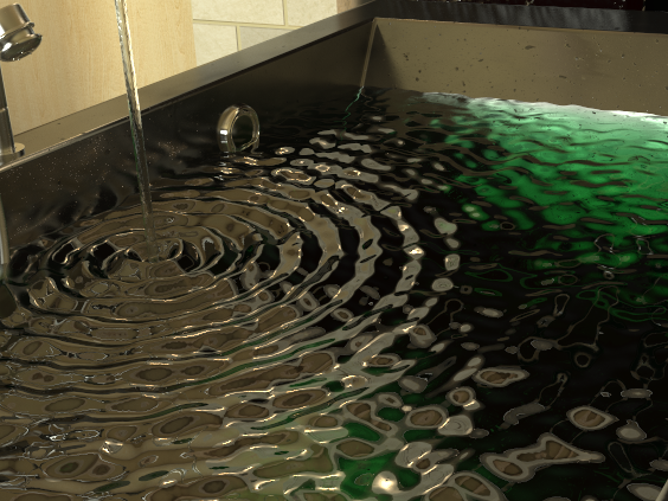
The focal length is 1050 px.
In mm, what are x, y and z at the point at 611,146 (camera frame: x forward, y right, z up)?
(1575, 408, 154)

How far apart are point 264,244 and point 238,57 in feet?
1.86

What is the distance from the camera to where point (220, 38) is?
2.75m

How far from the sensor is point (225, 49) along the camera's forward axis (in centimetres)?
276

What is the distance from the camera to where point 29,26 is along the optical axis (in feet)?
3.51

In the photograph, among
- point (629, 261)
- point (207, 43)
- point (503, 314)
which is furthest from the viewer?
point (207, 43)

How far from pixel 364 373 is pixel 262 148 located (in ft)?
2.39

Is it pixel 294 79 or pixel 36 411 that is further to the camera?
pixel 294 79

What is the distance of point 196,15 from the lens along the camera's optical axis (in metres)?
2.77

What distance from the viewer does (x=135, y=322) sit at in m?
1.13

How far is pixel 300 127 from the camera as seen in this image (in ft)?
5.79

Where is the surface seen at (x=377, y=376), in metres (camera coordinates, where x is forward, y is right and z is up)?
(1.00, 0.04, -0.12)

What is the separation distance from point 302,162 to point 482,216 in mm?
344

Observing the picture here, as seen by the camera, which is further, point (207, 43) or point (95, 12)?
point (95, 12)

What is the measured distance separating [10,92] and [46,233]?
2.62 m

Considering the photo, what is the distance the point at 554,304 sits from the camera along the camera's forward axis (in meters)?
1.11

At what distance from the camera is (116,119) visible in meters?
1.45

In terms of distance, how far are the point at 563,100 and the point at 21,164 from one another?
924 millimetres

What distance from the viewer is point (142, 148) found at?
4.04 feet

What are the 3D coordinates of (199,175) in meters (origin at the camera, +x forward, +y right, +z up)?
(1.55, -0.20, 0.11)

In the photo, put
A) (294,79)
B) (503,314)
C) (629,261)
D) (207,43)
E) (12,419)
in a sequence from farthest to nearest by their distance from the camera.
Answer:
(207,43), (294,79), (629,261), (503,314), (12,419)

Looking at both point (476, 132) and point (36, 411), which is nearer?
point (36, 411)

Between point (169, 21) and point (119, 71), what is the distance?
308 mm
